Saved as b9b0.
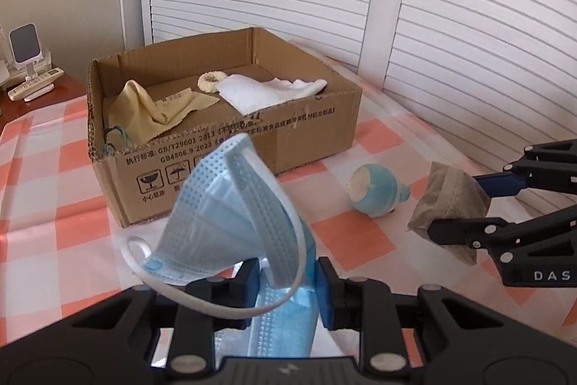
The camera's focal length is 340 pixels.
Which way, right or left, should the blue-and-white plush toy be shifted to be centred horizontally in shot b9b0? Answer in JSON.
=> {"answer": "left"}
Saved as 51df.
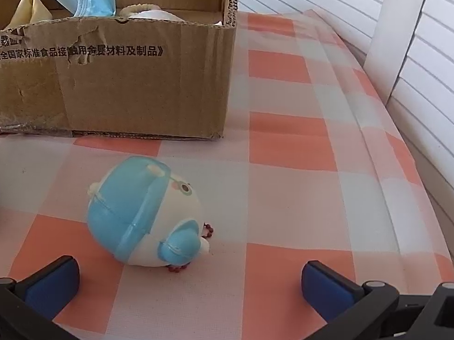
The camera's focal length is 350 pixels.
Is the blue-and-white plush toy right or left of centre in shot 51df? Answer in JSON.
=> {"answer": "left"}
